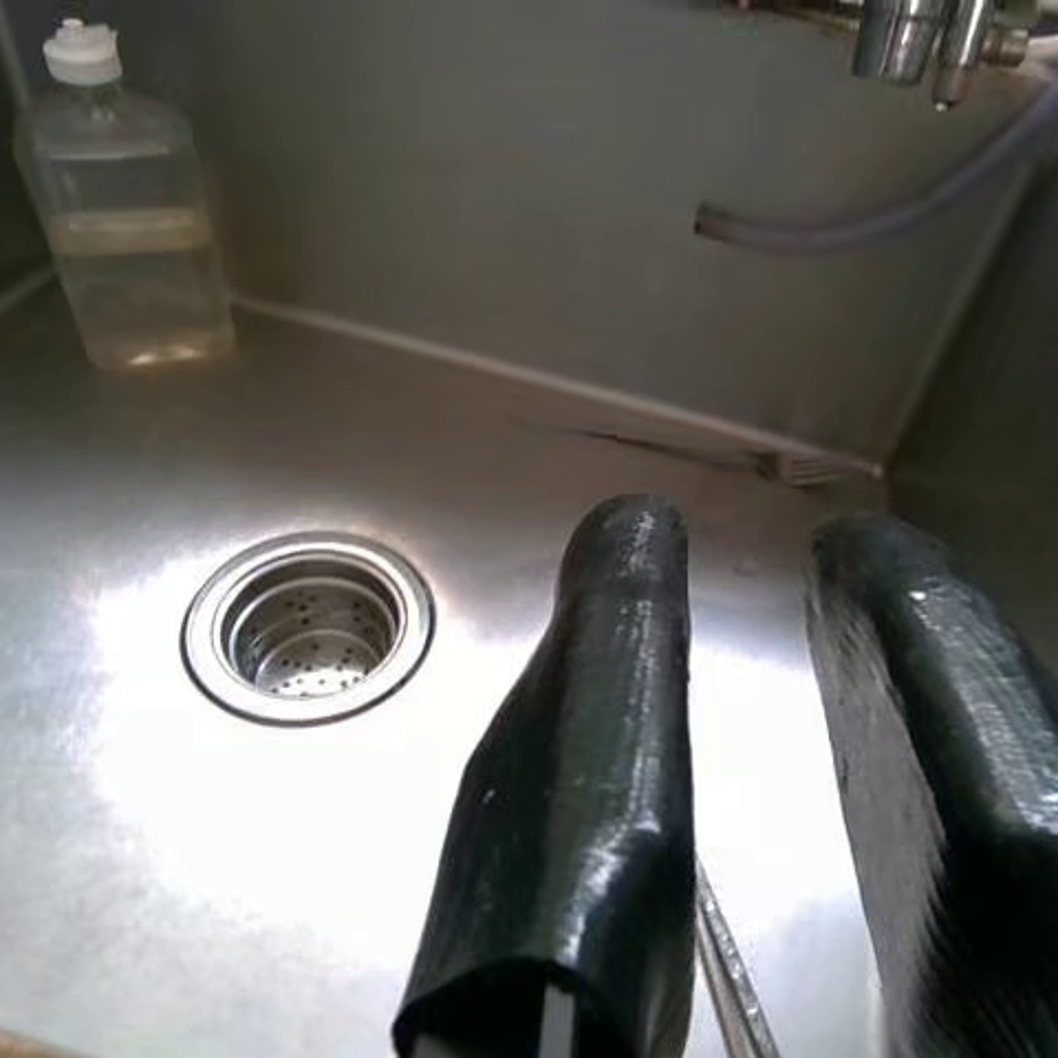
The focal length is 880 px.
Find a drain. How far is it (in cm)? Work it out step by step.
Position in the image: (305, 629)
Edges: (184, 629), (430, 629)
Apparent size = 430 − 184 = 246 px
Real size ≈ 10.8 cm
Distance from the camera = focal length × real size / apparent size = 880 × 10.8 / 246 = 38.6 cm
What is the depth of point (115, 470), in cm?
44.7
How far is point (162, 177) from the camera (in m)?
0.430
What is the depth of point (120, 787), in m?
0.338
